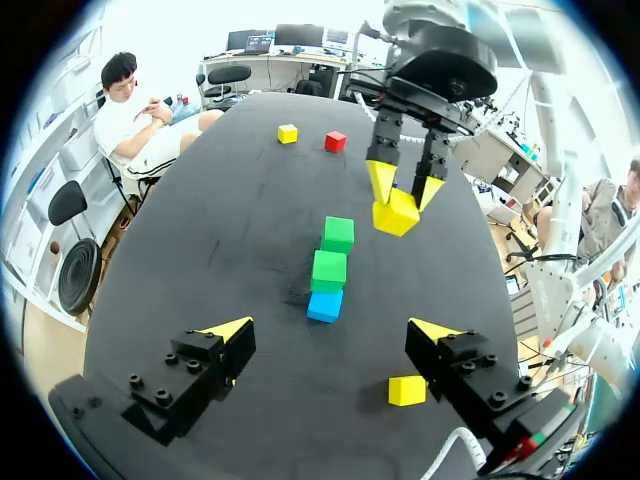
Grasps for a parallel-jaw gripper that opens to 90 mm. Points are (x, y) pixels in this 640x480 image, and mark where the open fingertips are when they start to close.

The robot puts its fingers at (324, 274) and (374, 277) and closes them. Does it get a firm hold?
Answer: No

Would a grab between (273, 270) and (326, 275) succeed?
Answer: No

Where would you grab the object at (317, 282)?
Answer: [[297, 287], [351, 293]]

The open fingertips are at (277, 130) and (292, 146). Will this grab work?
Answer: Yes

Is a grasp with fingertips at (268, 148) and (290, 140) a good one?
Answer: No

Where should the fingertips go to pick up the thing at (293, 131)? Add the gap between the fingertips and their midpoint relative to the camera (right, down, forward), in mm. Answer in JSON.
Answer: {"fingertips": [[275, 140], [297, 135]], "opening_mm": 52, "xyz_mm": [-89, -222, 392]}

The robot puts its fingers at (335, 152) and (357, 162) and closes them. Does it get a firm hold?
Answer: No

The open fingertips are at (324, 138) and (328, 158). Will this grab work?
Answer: No

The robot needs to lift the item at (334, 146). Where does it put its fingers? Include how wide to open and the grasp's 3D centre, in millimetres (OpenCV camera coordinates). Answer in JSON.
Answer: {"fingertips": [[323, 141], [344, 150]], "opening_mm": 49, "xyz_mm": [8, -203, 398]}

